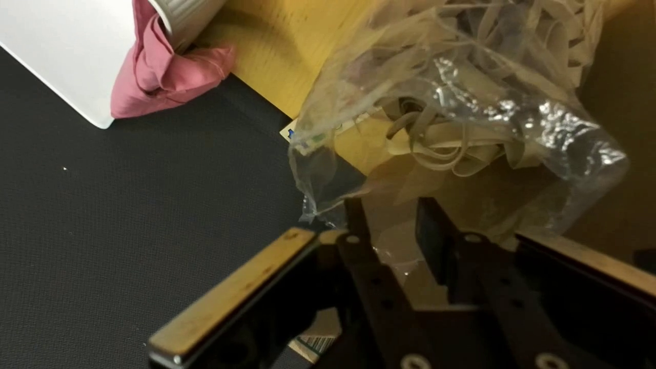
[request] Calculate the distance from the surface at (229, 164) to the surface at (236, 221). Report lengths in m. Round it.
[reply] 0.08 meters
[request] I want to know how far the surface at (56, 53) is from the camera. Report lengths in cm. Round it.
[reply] 46 centimeters
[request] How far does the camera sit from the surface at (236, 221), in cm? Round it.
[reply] 50 centimeters
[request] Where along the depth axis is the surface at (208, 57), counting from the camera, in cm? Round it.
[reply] 31 centimeters
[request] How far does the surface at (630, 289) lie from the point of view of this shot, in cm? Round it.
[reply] 9 centimeters
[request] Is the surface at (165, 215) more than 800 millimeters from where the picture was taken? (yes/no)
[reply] no
